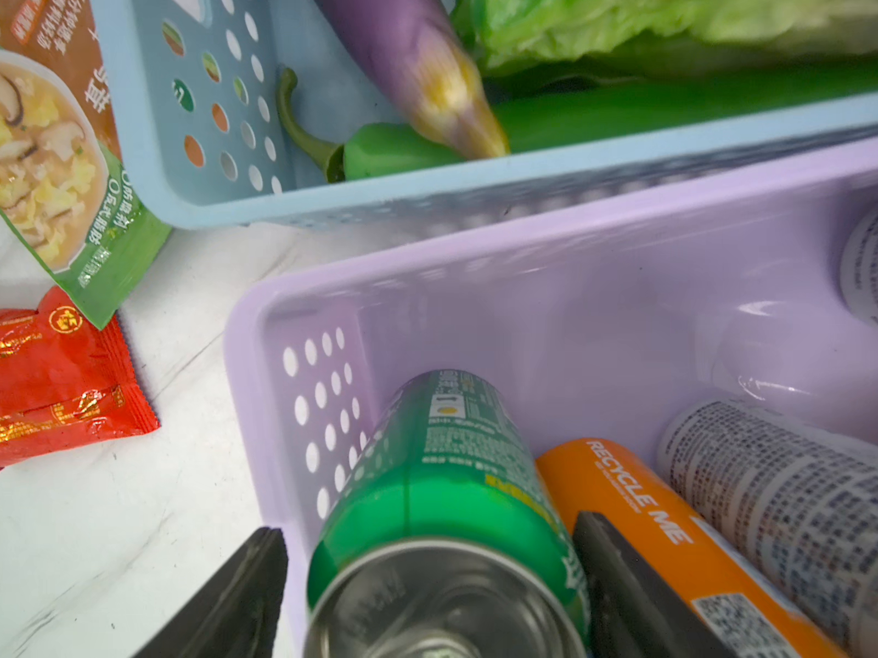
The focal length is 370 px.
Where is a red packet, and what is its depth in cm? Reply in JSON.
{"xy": [33, 382], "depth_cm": 17.6}
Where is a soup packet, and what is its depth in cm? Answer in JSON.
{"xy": [33, 142], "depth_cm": 16.6}
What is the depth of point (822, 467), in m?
0.11
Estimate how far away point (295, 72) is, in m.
0.16
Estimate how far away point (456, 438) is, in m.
0.09
